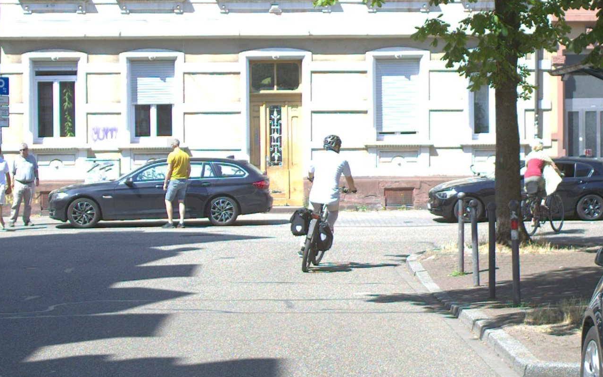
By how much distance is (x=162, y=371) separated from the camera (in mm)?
11953

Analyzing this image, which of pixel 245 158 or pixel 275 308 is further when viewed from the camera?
pixel 245 158

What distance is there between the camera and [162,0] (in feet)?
129

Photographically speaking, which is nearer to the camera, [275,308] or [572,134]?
[275,308]

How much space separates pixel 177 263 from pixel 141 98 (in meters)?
17.1

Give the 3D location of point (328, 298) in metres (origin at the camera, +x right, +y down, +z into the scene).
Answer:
(0.30, 1.21, 17.95)

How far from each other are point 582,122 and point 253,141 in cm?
816

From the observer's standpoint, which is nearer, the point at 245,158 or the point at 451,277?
the point at 451,277

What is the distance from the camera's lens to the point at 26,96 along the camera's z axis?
3684cm

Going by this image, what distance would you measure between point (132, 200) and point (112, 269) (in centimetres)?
1262

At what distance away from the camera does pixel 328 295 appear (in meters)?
18.1

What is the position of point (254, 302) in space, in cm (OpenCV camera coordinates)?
(-50, 122, 1731)

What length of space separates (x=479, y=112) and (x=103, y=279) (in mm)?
20434

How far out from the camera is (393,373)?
12.0 m

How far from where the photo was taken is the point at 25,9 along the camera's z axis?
3947 cm

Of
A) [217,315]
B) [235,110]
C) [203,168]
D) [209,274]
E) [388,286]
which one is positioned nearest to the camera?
[217,315]

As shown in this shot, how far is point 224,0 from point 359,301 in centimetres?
2266

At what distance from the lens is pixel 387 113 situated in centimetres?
3964

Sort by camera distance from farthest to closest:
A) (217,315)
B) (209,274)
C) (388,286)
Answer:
1. (209,274)
2. (388,286)
3. (217,315)

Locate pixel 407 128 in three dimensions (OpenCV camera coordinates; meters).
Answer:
(2.62, -1.47, 39.84)

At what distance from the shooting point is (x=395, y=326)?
1509 centimetres

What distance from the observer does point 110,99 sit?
130 feet

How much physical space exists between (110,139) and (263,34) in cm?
454
